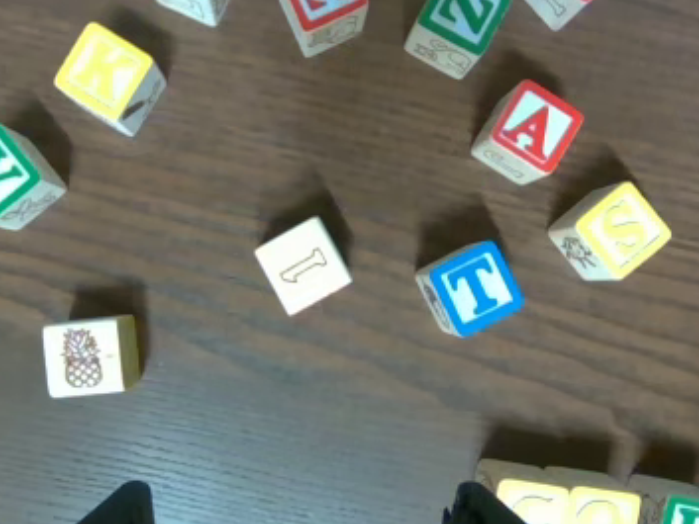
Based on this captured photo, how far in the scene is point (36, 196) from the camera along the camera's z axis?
259 millimetres

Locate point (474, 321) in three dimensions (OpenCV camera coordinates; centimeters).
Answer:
(4.9, 2.4, 26.4)

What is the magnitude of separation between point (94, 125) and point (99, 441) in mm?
142

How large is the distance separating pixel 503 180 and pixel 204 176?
13.4 cm

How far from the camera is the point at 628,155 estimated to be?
11.98 inches

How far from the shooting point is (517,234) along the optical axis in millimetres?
298

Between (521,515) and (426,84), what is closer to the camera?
(521,515)

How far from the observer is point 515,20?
301 mm

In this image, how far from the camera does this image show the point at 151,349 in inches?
11.02

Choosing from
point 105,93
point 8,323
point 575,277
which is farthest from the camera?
point 575,277

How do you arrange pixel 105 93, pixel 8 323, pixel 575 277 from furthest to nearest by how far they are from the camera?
pixel 575 277 → pixel 8 323 → pixel 105 93

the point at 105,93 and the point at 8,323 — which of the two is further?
the point at 8,323

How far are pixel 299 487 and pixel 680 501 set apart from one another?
6.23 inches

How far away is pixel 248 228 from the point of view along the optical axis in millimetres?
286

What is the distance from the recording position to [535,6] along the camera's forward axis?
0.299 meters

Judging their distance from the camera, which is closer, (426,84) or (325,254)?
(325,254)

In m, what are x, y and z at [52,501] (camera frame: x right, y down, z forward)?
(-0.134, 0.108, 0.273)

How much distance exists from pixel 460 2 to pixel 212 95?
111 millimetres

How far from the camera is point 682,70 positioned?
1.011 feet

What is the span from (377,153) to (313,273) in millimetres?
69

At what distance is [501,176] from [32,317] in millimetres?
220

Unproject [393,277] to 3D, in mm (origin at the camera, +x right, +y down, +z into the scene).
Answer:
(19, 7, 292)

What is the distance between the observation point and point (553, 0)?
286 mm
